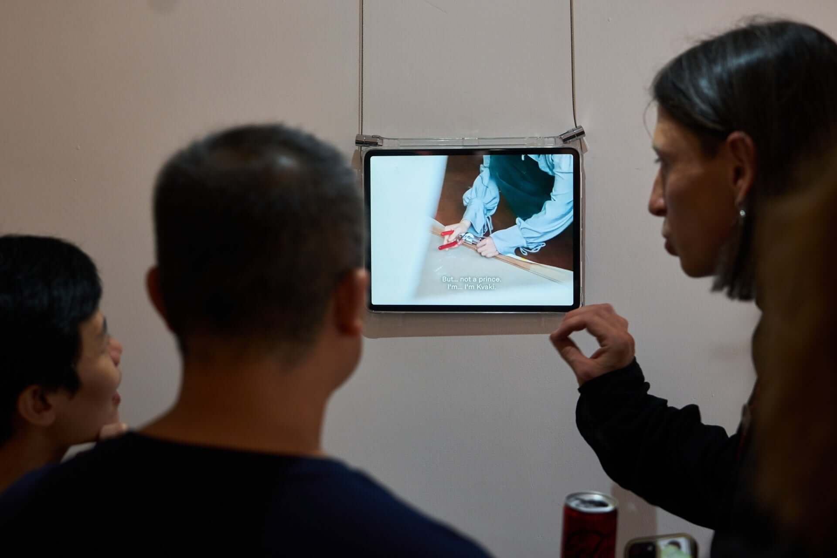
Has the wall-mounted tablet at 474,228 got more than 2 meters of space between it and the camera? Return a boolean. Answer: false
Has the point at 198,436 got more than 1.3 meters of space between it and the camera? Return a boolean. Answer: false
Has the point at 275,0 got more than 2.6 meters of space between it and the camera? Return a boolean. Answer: false
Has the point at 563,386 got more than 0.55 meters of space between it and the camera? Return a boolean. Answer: true
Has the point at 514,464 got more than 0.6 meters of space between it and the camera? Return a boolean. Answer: true
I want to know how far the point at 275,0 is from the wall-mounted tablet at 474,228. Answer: approximately 15.7 inches
